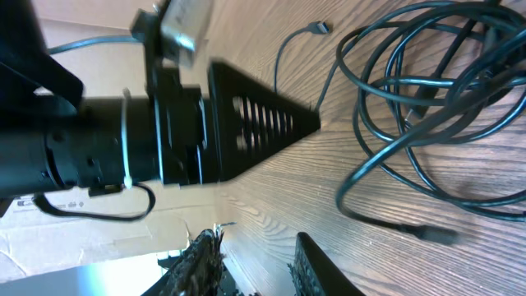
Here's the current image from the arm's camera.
how much do we shift the wrist sideways to center the fingers on the small connector near (x=320, y=28)
Tell me briefly.
2.8in to the right.

How far back from the lens is the small connector near (x=320, y=28)? Tell me briefly.
That's 12.9in.

In the wrist camera image, does the gripper need to move up or down to point straight at the small connector near (x=320, y=28)? Tell me briefly.
Move the hand up.

